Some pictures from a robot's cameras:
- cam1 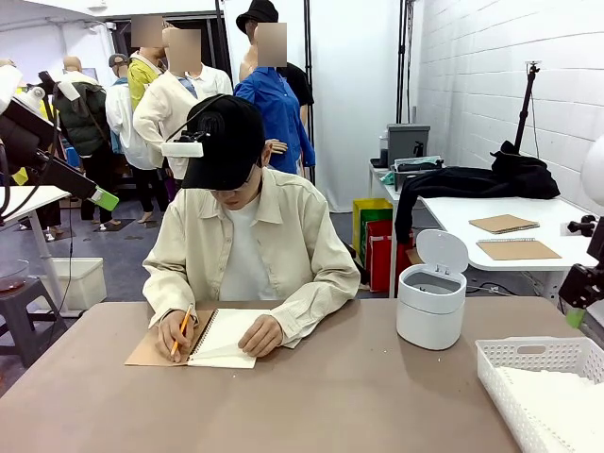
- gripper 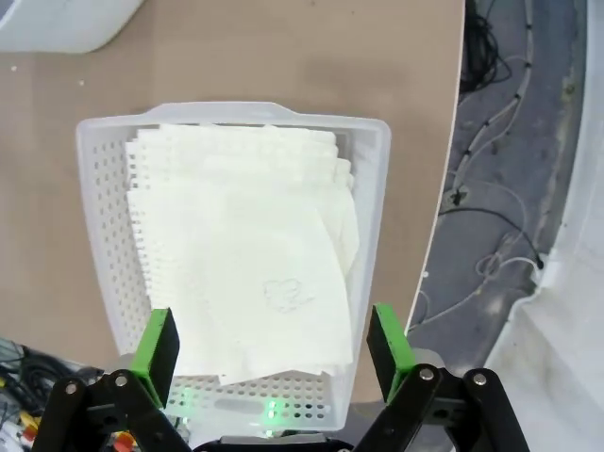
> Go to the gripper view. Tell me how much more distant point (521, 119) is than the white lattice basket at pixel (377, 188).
About 0.861 m
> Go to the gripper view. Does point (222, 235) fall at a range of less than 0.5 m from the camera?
Yes
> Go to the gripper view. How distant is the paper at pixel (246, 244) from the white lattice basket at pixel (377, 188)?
About 0.127 m
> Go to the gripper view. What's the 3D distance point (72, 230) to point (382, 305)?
About 0.324 m
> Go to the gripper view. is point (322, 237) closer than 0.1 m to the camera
No
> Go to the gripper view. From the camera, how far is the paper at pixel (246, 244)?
About 0.288 m
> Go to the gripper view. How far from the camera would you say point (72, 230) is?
About 0.306 m
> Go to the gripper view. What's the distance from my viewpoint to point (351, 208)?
About 0.264 m
